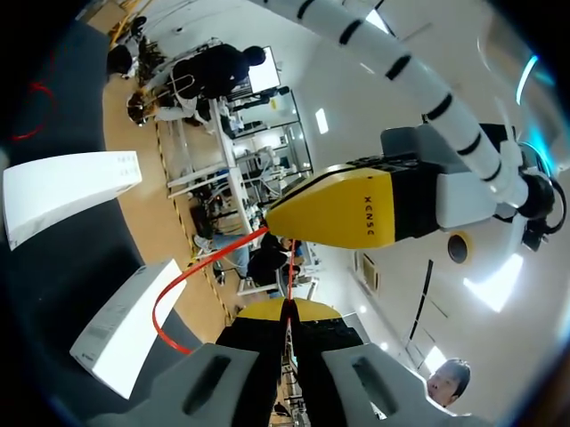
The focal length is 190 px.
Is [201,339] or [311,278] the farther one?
[311,278]

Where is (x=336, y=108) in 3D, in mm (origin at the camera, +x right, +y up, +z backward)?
(944, 2232, -3273)

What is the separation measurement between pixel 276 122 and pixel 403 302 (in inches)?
223.75

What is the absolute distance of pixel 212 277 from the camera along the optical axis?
2.181 metres

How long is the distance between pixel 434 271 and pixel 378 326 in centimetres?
274.0

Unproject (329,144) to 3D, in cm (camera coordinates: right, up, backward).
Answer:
(98.9, 184.4, -441.1)

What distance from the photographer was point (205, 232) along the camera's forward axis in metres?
2.172

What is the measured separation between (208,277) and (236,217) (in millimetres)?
1634

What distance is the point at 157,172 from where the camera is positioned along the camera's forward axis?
1.485 meters

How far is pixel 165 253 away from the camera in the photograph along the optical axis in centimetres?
136.7

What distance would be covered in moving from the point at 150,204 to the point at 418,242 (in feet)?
9.639

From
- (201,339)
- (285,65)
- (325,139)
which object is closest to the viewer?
(201,339)

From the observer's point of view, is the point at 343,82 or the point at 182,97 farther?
the point at 343,82

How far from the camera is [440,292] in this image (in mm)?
1572

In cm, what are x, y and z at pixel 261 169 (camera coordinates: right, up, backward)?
(-46.5, 79.1, -298.7)

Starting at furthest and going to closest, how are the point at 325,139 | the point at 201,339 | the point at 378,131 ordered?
the point at 325,139, the point at 378,131, the point at 201,339

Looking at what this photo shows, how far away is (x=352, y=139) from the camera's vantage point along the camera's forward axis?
3.139 metres

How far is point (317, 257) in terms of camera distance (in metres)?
4.988

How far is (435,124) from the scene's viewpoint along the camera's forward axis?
3.880 feet

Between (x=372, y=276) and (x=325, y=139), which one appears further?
(x=325, y=139)

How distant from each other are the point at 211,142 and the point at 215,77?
277.6 centimetres

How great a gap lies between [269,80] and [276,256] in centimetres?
210.7

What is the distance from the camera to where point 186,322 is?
1305mm
